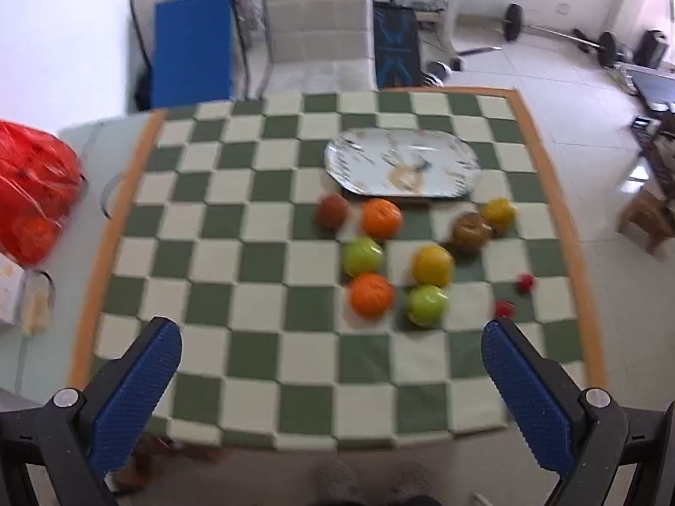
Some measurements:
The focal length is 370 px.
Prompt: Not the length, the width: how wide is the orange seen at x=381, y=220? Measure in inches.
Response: Around 2.5 inches, I'd say.

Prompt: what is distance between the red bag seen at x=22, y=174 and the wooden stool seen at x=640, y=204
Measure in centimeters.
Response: It comes to 209.3 centimeters.

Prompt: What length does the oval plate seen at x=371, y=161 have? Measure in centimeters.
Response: Maybe 28.3 centimeters.

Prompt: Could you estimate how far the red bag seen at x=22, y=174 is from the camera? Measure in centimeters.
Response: Close to 52.5 centimeters.

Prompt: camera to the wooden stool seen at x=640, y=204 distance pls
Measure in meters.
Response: About 1.196 meters.

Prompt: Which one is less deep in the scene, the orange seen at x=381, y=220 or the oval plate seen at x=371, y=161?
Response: Looks like the orange.

